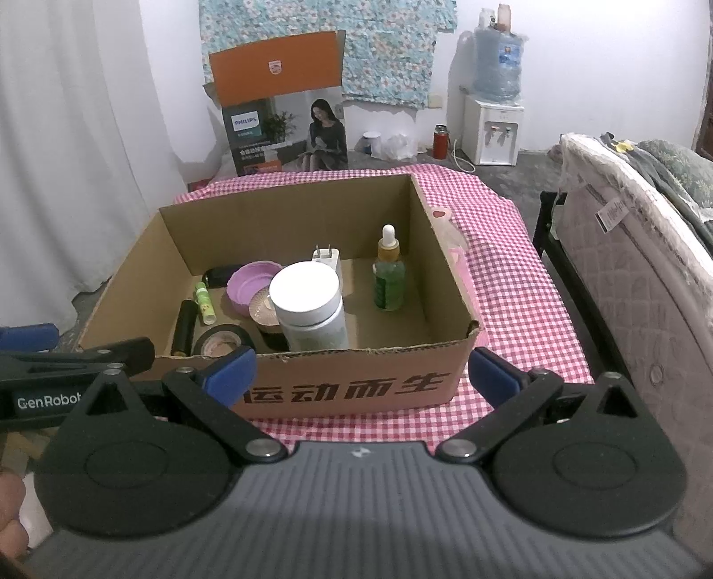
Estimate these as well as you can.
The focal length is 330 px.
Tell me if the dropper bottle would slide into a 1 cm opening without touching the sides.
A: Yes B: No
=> B
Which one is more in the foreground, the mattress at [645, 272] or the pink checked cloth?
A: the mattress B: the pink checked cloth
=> B
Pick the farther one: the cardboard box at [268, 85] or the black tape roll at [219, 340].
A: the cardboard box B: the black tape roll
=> A
